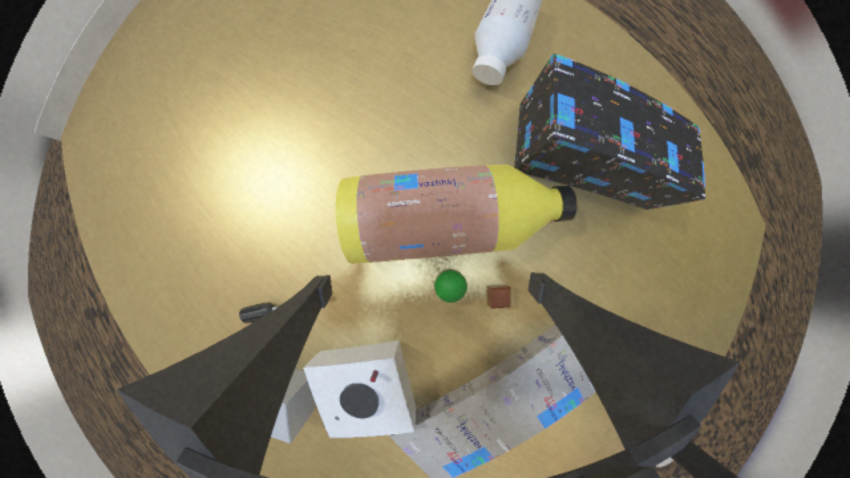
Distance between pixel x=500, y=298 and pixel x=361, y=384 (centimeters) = 14
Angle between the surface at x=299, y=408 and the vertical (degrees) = 0
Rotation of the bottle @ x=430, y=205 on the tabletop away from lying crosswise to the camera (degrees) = 5
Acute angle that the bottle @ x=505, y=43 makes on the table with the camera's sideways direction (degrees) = 68
